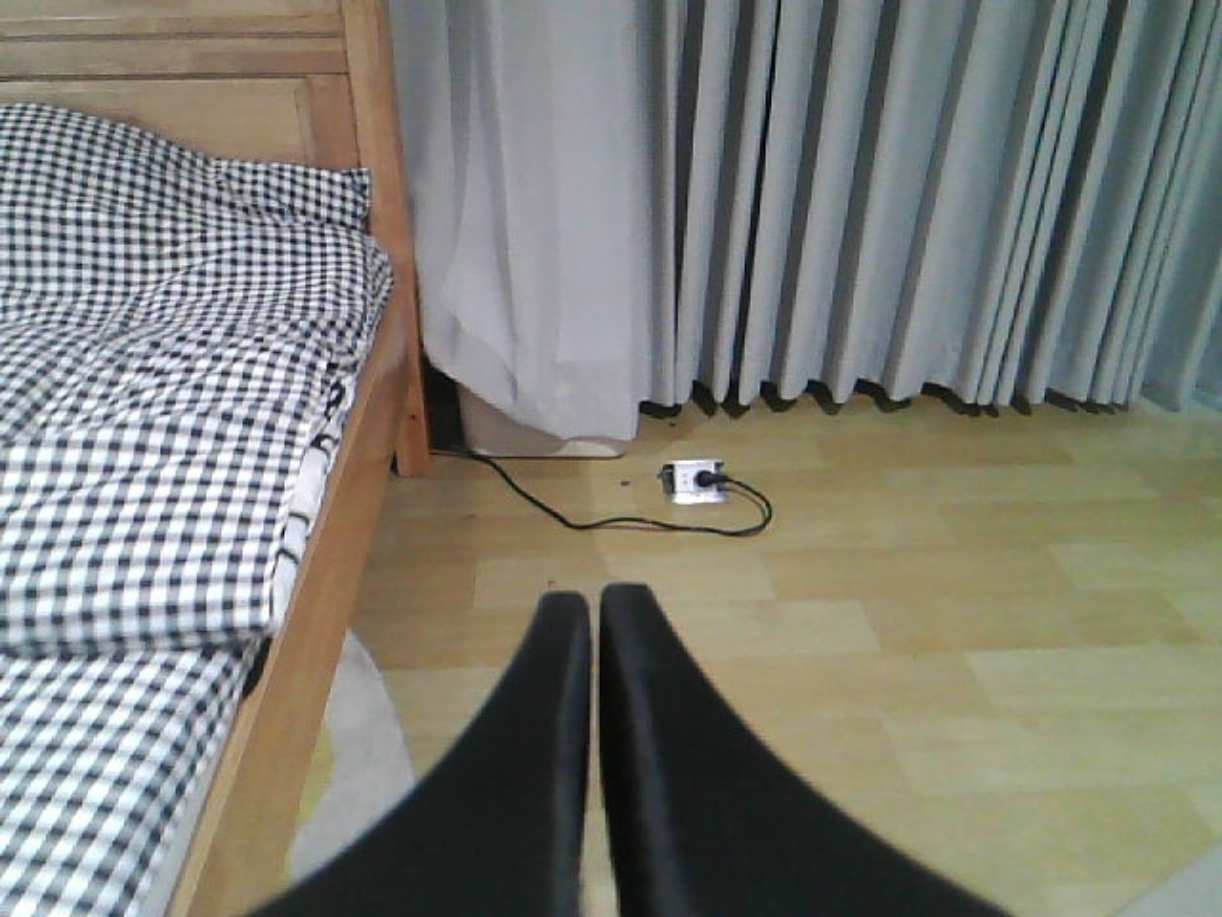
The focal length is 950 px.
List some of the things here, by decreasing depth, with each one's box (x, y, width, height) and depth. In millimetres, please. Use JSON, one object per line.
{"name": "white power strip", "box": [659, 458, 68, 46], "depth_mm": 1799}
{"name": "gray curtain", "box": [395, 0, 827, 437], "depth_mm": 1670}
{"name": "wooden bed", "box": [0, 0, 430, 915], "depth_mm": 1478}
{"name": "checkered blanket", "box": [0, 105, 390, 550], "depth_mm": 1123}
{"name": "checkered blanket", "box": [0, 650, 250, 267], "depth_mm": 661}

